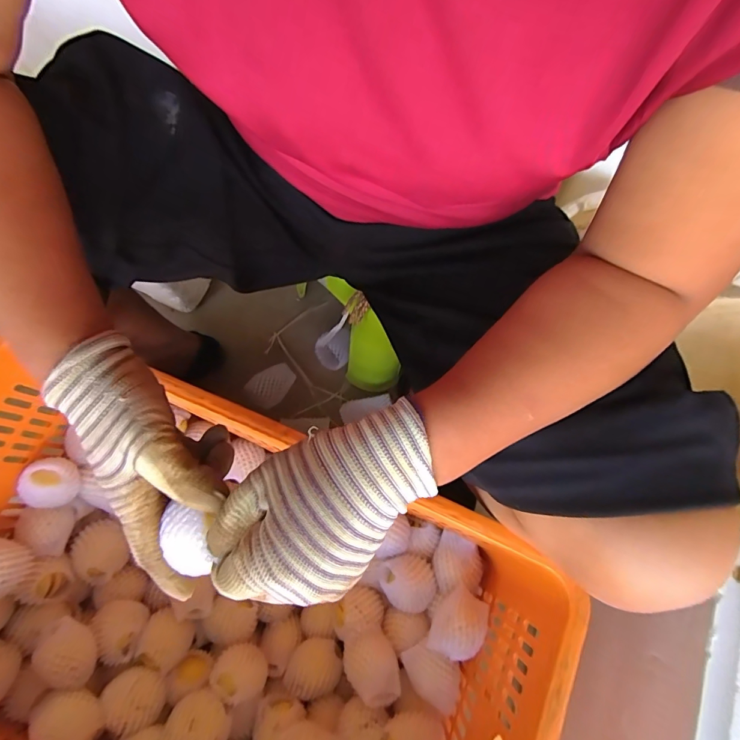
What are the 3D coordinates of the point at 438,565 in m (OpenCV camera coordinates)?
(0.086, 0.247, 0.511)

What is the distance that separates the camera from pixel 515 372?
0.786 feet

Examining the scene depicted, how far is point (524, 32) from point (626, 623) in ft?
1.758

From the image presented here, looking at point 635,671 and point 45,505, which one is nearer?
point 635,671

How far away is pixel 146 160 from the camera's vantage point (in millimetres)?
341

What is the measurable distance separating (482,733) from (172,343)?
0.601m

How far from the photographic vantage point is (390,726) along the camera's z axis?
1.461 ft

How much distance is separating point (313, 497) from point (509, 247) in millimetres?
261

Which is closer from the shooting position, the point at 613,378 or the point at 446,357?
the point at 613,378

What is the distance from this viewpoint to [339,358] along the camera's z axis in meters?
0.672

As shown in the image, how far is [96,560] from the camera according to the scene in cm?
49.9

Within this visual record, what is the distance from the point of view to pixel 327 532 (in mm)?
204

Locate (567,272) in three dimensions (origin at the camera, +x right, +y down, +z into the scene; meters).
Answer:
(0.134, -0.066, 0.275)

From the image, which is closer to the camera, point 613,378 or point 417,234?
point 613,378

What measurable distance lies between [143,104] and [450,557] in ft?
1.853

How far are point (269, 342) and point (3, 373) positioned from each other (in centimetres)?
37.1

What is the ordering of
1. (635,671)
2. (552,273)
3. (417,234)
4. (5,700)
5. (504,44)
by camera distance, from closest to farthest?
(504,44) → (552,273) → (417,234) → (635,671) → (5,700)

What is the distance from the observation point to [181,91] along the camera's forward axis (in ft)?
1.129

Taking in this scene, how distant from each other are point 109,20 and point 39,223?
21.4cm

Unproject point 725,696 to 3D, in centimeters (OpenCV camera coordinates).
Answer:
(28.1, 25.8, 32.0)

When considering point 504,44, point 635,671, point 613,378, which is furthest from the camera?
point 635,671

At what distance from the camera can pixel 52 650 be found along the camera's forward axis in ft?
1.421

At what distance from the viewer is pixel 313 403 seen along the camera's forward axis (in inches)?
27.24
